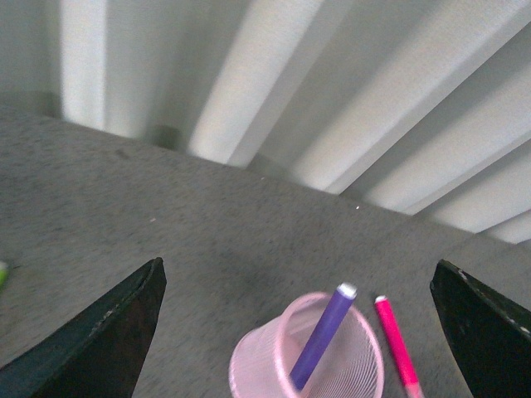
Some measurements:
With the gripper at the image centre, which of its sides is more likely to bump the pink pen near (x=408, y=375), left or right?
right
If a loop walks image rows from top to bottom, which of the purple pen near (x=343, y=296) or the pink pen near (x=408, y=375) does it hit first?
the purple pen
Moving your eyes upward from the bottom of the picture, which do you hit first: the purple pen near (x=343, y=296) or the pink pen near (x=408, y=375)?
the pink pen
Would the purple pen near (x=343, y=296) need a longer hook than the pink pen near (x=408, y=375) to pull it in to the camera?
no
Does a leftward nudge carry the pink pen near (x=408, y=375) away from the centre or toward the centre of the image?
toward the centre
